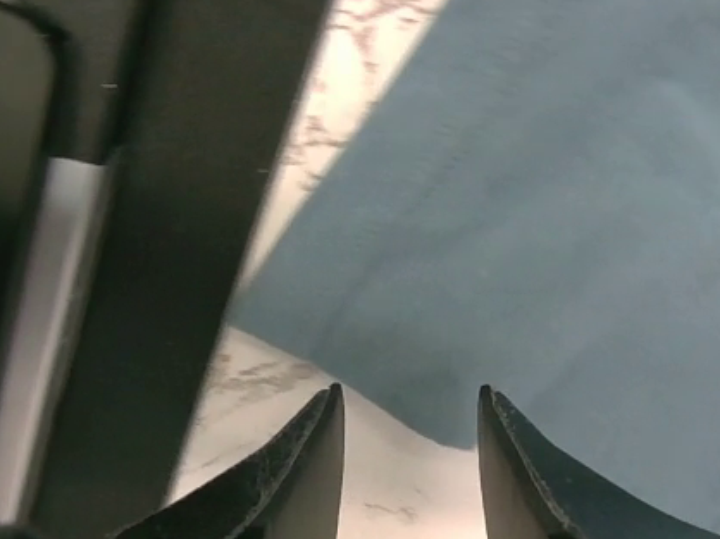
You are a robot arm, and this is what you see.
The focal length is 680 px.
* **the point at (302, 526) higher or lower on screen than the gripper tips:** lower
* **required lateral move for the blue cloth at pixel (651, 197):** right
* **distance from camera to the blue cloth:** 0.183 metres
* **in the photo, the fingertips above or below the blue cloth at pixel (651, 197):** below
